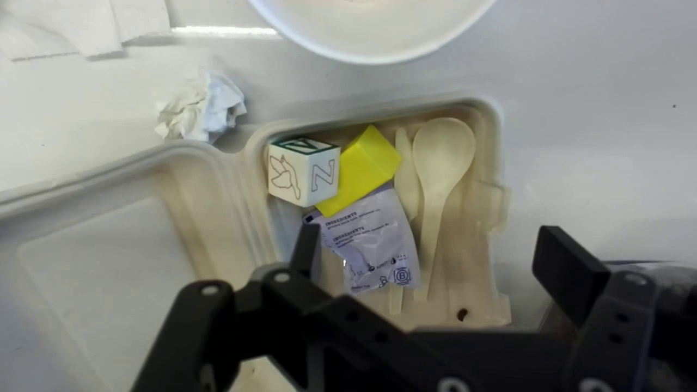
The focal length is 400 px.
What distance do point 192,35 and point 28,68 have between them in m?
0.099

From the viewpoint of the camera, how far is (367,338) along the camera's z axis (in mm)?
83

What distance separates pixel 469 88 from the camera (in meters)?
0.237

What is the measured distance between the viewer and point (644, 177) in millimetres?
266

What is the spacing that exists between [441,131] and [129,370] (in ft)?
0.825

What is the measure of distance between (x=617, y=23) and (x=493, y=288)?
17.5cm

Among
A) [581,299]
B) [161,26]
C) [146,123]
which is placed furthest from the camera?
[146,123]

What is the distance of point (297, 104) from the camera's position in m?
0.239

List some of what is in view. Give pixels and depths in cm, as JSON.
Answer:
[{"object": "yellow block", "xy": [364, 170], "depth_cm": 23.3}, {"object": "food pack", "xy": [462, 245], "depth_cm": 27.5}, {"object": "white square", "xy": [304, 173], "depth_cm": 21.6}]

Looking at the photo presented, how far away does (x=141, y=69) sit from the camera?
23.0 cm

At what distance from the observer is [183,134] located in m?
0.211

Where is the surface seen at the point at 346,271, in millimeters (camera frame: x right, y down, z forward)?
(-3, 53, 283)

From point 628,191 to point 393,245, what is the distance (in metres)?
0.163

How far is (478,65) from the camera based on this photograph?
0.758ft

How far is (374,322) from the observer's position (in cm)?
8.9

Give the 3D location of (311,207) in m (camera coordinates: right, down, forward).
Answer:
(-0.026, 0.007, 0.264)

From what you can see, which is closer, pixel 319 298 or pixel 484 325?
pixel 319 298

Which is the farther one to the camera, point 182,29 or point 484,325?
point 484,325
